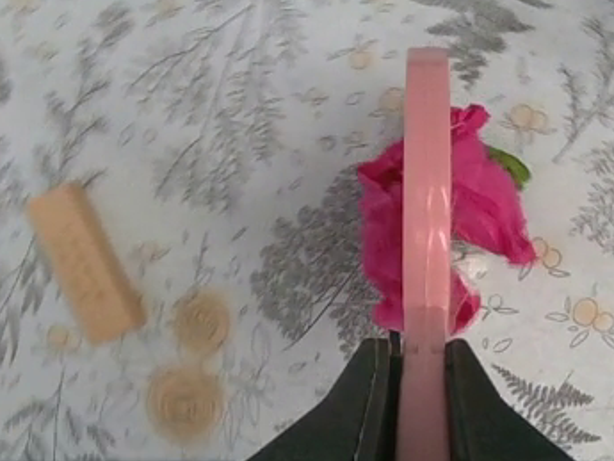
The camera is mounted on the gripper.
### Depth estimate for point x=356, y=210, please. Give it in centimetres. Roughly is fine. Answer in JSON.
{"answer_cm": 36}

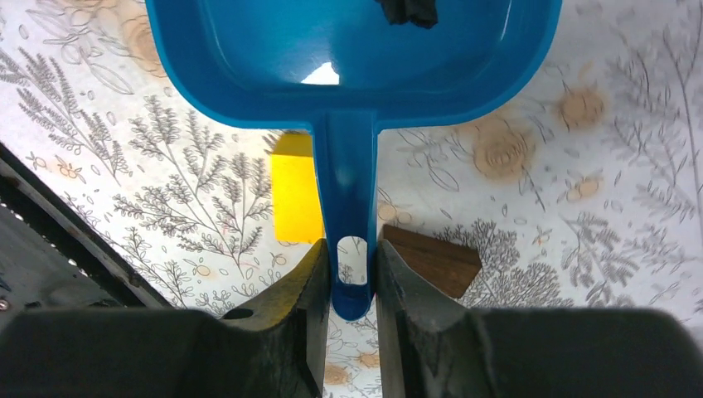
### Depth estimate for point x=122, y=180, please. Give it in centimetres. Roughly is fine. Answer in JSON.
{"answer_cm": 20}

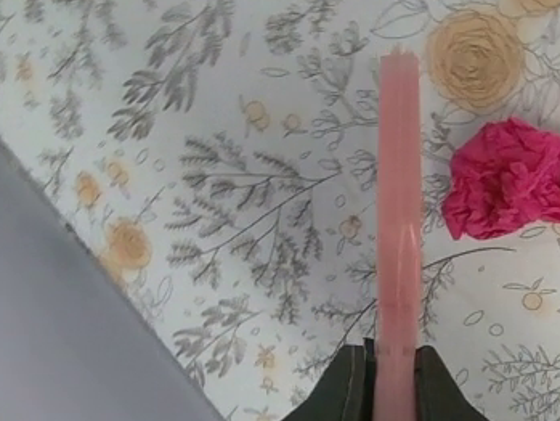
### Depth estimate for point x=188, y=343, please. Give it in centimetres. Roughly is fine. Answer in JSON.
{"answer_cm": 40}

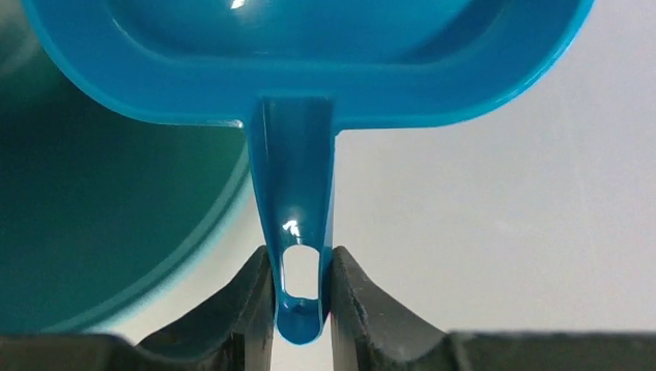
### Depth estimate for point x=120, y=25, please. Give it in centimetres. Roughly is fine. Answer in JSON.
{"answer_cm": 11}

